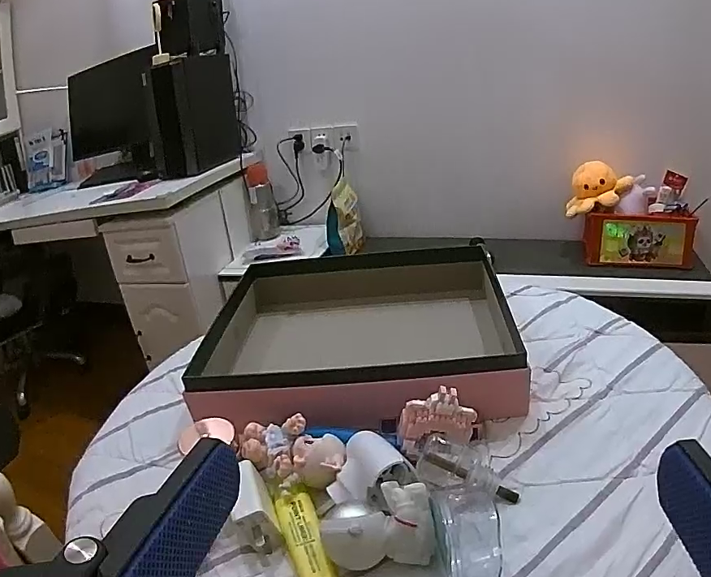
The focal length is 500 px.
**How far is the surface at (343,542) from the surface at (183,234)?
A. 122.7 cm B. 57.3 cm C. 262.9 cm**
A. 122.7 cm

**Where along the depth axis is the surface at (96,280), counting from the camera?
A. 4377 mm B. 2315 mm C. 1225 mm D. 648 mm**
B. 2315 mm

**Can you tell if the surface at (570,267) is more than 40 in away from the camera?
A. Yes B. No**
A. Yes

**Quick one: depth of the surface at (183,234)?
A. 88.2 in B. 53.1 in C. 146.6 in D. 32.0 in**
B. 53.1 in

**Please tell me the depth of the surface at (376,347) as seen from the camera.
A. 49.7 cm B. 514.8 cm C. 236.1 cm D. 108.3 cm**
A. 49.7 cm

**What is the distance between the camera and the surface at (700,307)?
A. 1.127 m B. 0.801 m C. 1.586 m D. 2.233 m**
A. 1.127 m

